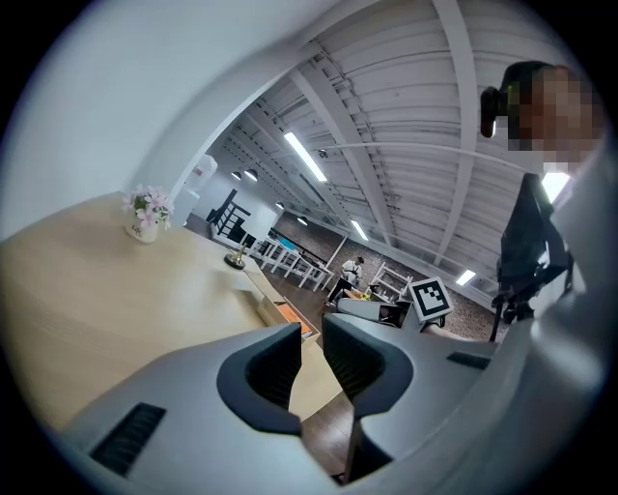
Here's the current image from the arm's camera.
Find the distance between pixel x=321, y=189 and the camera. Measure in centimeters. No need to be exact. 429 cm, roughly.
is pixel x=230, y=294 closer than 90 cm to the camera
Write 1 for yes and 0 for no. 1
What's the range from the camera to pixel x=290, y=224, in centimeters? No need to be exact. Pixel x=290, y=224 sits about 554 cm away.
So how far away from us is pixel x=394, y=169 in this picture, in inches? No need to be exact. I'd say 86 in.
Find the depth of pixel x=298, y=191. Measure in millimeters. 4934 mm, roughly.
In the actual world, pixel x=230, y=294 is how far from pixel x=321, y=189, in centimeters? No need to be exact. approx 425 cm
